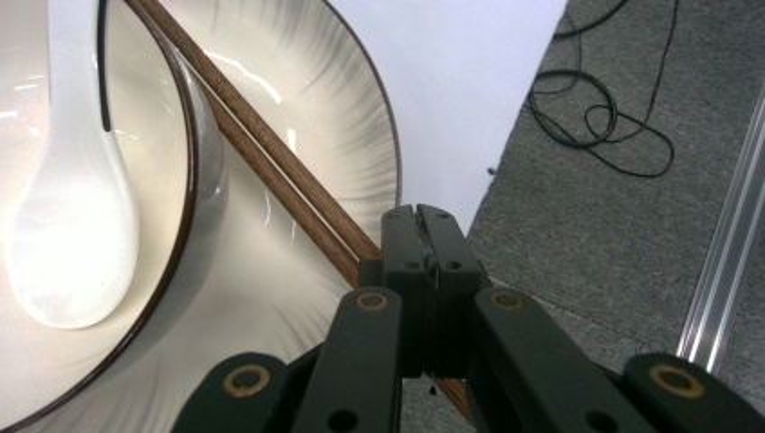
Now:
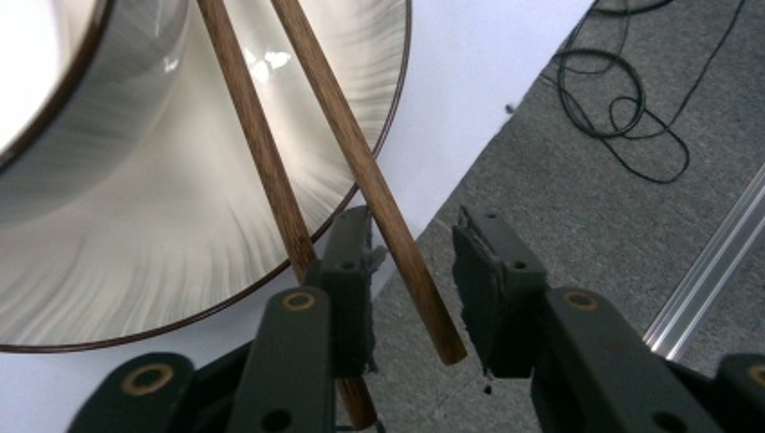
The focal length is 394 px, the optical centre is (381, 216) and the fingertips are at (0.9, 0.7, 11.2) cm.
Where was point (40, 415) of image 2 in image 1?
out of view
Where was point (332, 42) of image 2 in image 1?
[332, 153]
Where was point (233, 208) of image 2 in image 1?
[280, 309]
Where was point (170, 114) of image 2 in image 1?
[228, 233]
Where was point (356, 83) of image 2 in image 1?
[361, 184]
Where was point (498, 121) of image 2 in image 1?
[485, 183]
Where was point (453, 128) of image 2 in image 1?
[448, 201]
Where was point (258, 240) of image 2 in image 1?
[309, 334]
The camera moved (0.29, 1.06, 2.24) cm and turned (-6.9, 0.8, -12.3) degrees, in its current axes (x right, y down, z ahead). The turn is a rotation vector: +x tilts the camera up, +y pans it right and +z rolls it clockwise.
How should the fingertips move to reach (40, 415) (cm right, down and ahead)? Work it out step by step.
Match in image 1: out of view, so can't triangulate
Estimated depth ≈ 12.9 cm
Right of the camera ≈ -11.3 cm
Down from the camera ≈ 6.6 cm
From the fingertips = (right, down, depth) - fingertips = (-11.3, 6.6, 12.9) - (0.9, 0.7, 11.2) = (-12.2, 5.9, 1.7) cm
Would closing now pinch that exact spot? no
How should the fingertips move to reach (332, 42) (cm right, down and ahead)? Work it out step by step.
Match in image 1: (332, 153)
Lens distortion: small
Corrected for the turn = (332, 153) rotated by (6.9, -0.8, 12.3) degrees = (345, 93)
Parallax in y = 93 - 42 = 51 px
Pixels from centre = 93 - 216 = -123 px
Depth = (focal length · move down - pixels from centre · move ahead) / parallax = (394 · 1.06 - (-123) · 2.24) / 51 = (417.64 - (-275.52)) / 51 = 693.16 / 51 = 13.6 cm
Right of the camera = (x - centre x) · depth / focal length = (332 - 381) · 13.6 / 394 = -1.7 cm
Down from the camera = (y - centre y) · depth / focal length = (42 - 216) · 13.6 / 394 = -6.0 cm
From the fingertips = (right, down, depth) - fingertips = (-1.7, -6.0, 13.6) - (0.9, 0.7, 11.2) = (-2.6, -6.7, 2.4) cm
Would closing now pinch that exact spot? no
